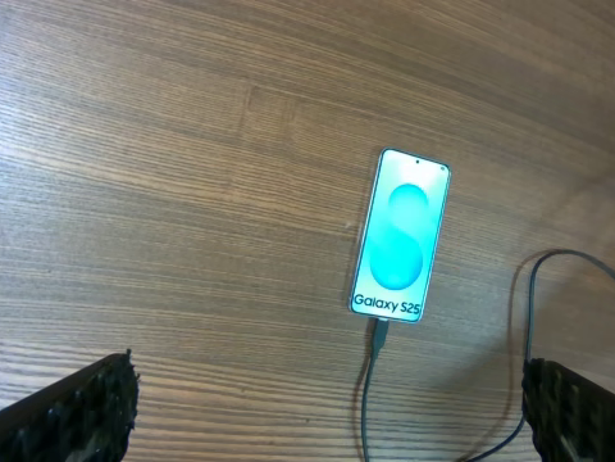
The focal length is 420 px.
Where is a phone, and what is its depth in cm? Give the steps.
Pixel: (409, 193)
Edges: (384, 317), (416, 156)
Size in the image = √((416 - 384)² + (317 - 156)²) = 164 px
Real size ≈ 14.5 cm
Distance = focal length × real size / size in the image = 420 × 14.5 / 164 = 37.1 cm
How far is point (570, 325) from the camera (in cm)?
44.5
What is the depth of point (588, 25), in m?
0.439
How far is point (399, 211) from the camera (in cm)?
36.7
